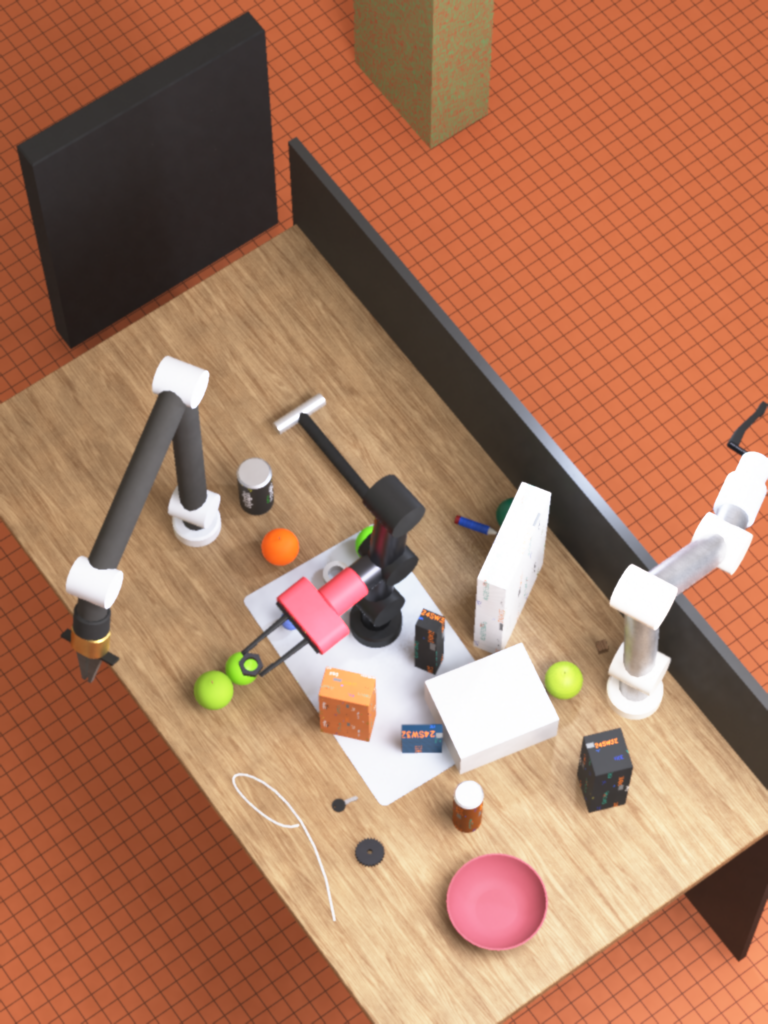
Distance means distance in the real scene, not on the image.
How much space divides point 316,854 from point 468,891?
28.2 centimetres

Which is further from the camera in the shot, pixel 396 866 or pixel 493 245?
pixel 493 245

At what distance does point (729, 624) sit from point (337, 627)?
1.498m

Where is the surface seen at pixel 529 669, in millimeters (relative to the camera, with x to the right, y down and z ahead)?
(266, 288, 5092)

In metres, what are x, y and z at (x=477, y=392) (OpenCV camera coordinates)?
(0.176, -0.224, 5.229)

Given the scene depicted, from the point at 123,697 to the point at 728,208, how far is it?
1877mm

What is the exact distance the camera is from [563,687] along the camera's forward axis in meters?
5.105

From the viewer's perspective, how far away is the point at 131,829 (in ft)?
19.555

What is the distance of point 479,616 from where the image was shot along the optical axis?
5075mm

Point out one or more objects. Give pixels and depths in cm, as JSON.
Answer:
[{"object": "box", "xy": [491, 708], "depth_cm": 505.8}]

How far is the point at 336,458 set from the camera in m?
5.351

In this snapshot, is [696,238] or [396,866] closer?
[396,866]

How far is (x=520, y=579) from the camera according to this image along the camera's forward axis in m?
5.055

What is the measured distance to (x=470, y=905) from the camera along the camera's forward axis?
4975 millimetres

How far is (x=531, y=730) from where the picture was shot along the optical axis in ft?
16.539

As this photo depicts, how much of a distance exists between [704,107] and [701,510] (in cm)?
109.6

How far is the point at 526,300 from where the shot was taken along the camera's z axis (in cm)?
653.8
